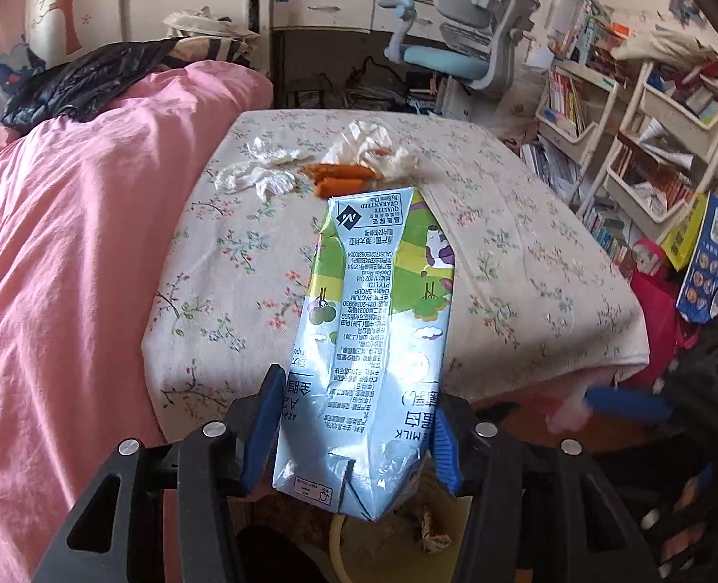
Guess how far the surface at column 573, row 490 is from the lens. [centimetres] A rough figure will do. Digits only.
5

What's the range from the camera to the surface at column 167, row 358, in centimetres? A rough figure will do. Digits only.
16

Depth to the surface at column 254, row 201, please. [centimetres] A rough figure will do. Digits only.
28

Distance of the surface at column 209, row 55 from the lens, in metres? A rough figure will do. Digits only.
0.55

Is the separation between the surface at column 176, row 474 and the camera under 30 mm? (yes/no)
No

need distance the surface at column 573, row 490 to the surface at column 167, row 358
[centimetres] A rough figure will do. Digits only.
21

